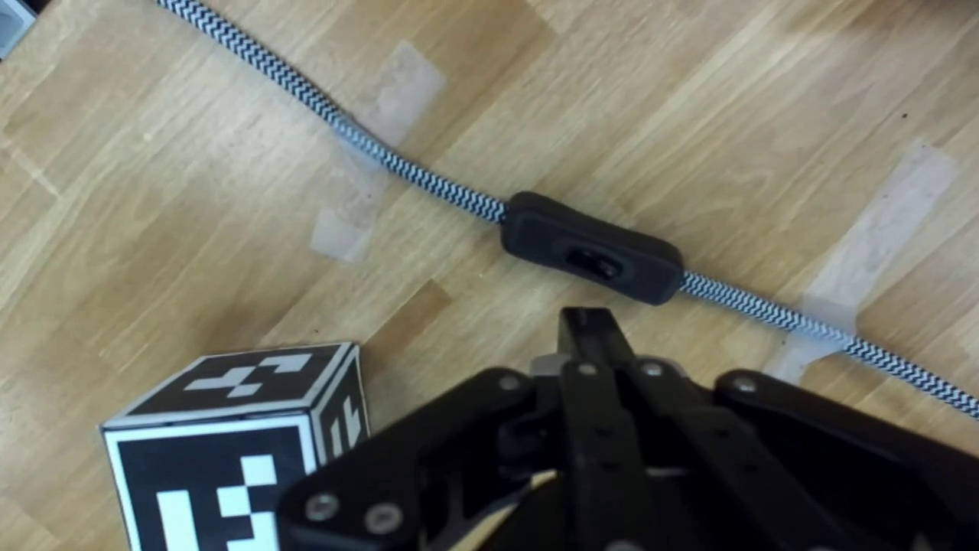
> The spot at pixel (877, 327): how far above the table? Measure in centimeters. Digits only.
0.0
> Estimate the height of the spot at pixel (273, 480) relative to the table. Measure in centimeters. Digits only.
6.0
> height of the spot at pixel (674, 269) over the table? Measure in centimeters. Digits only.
1.8
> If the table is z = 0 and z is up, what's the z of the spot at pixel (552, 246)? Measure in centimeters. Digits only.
1.6
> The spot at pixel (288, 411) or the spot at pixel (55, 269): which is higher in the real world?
spot at pixel (288, 411)
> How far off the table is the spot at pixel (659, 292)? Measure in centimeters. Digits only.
1.7
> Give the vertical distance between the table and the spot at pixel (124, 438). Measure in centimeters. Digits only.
5.7
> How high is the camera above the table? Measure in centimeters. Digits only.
18.5
